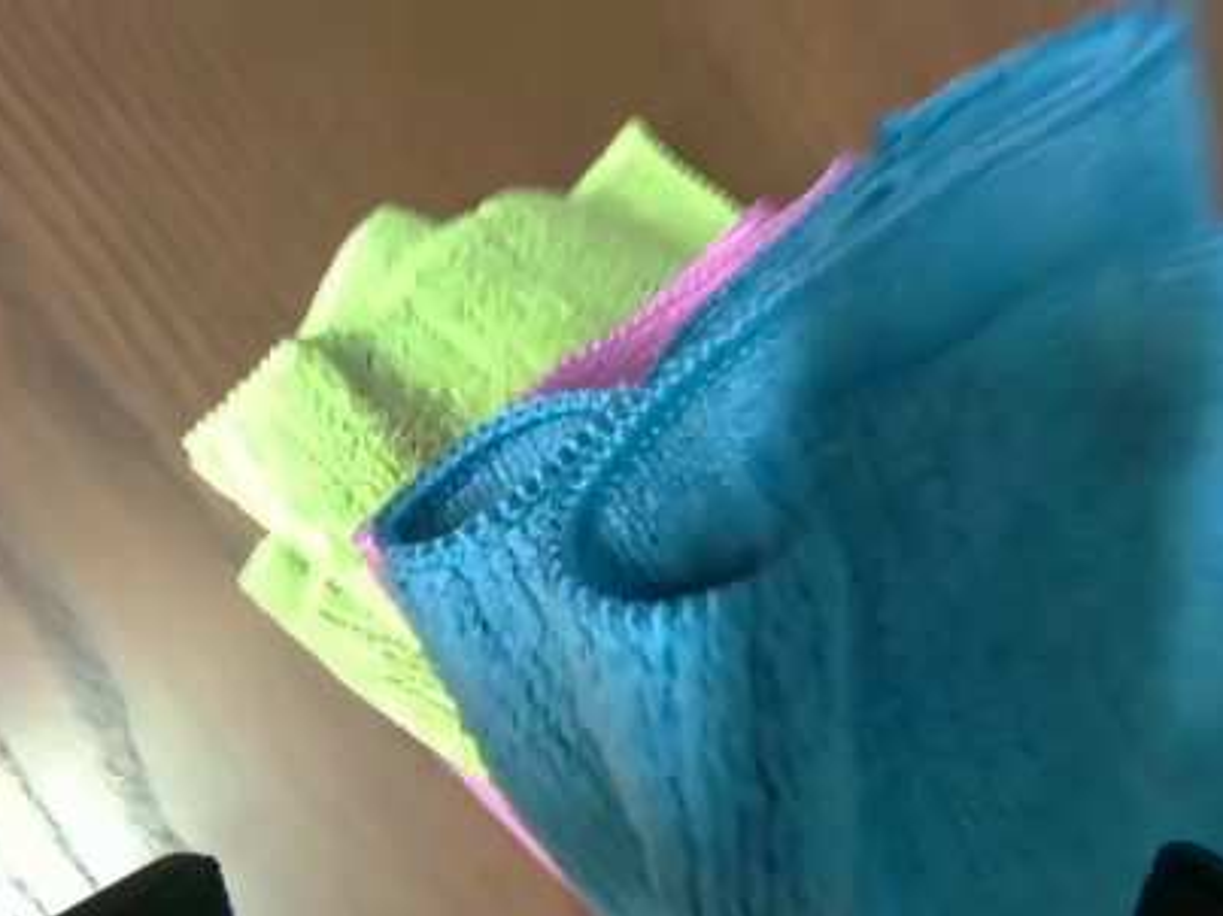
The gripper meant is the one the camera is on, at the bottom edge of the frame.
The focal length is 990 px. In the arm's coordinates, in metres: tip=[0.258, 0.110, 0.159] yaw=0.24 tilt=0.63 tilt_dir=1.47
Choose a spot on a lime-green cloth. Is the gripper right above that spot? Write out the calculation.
Lime-green cloth: at (417, 332)
Where the gripper would land: (509, 756)
Error right in the image ≈ -0.026 m
Error up in the image ≈ 0.090 m
Image right, in the arm's axes = (cos(yaw), sin(yaw)) = (cos(0.24), sin(0.24)) = (0.971, 0.238)
Image up, in the arm's axes = (-sin(yaw), cos(yaw)) = (-0.238, 0.971)
Move = error right × image right + error up × image up = -0.026 × (0.971, 0.238) + 0.090 × (-0.238, 0.971) = (-0.047, 0.081) m
New position = tip + move = (0.258, 0.110) + (-0.047, 0.081) = (0.211, 0.191) m
Distance to move = √((-0.047)² + 0.081²) = 0.094 m
Lined up (within 0.02 m)? 0.094 ≥ 0.02, so no
